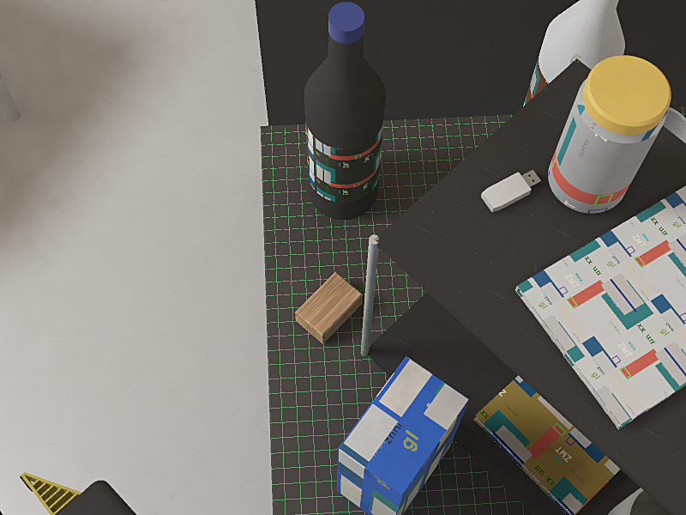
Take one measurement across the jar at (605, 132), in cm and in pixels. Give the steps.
Real size ≈ 6.0 cm
Opposite edges: (569, 114), (646, 153)
Size in the image = √((646 − 569)² + (153 − 114)²) = 86 px
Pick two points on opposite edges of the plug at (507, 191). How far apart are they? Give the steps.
Real size ≈ 4.9 cm
Opposite edges: (485, 203), (537, 176)
Size in the image = √((537 − 485)² + (203 − 176)²) = 59 px
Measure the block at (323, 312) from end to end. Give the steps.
Real size ≈ 6.5 cm
Opposite edges: (306, 330), (351, 285)
Size in the image = √((351 − 306)² + (330 − 285)²) = 64 px
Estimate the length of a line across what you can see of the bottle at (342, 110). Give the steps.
Real size ≈ 7.3 cm
Opposite edges: (305, 110), (384, 110)
Size in the image = 384 − 305 = 79 px
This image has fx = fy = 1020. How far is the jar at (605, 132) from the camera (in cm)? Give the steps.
Depth = focal length × real size ÷ size in the image = 1020 × 6.0 ÷ 86 = 71.2 cm
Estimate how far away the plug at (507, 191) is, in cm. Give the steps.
Depth = focal length × real size ÷ size in the image = 1020 × 4.9 ÷ 59 = 84.7 cm
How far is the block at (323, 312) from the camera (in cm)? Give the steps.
Depth = focal length × real size ÷ size in the image = 1020 × 6.5 ÷ 64 = 103.6 cm
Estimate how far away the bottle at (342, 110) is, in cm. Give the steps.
Depth = focal length × real size ÷ size in the image = 1020 × 7.3 ÷ 79 = 94.3 cm
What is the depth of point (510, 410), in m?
0.995
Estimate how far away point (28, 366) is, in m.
1.688
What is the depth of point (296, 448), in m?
0.999
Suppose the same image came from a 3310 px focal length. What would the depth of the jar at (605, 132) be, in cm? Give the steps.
Depth = focal length × real size ÷ size in the image = 3310 × 6.0 ÷ 86 = 230.9 cm
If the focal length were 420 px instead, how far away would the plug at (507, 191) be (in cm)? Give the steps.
Depth = focal length × real size ÷ size in the image = 420 × 4.9 ÷ 59 = 34.9 cm
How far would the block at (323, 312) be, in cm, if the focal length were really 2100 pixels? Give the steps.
Depth = focal length × real size ÷ size in the image = 2100 × 6.5 ÷ 64 = 213.3 cm
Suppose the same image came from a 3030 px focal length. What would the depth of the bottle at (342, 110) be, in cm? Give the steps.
Depth = focal length × real size ÷ size in the image = 3030 × 7.3 ÷ 79 = 280.0 cm
